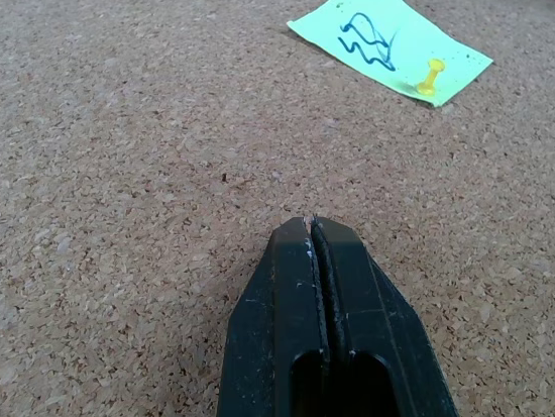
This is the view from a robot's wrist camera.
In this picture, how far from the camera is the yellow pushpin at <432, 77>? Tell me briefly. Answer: Close to 154 millimeters.
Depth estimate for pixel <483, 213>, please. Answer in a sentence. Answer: I'd say 122 millimeters.
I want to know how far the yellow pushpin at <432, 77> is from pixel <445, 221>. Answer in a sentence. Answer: I'd say 66 millimeters.
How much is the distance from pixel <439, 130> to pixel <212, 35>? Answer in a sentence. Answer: It's about 102 millimeters.
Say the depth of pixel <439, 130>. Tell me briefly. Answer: About 144 millimeters.
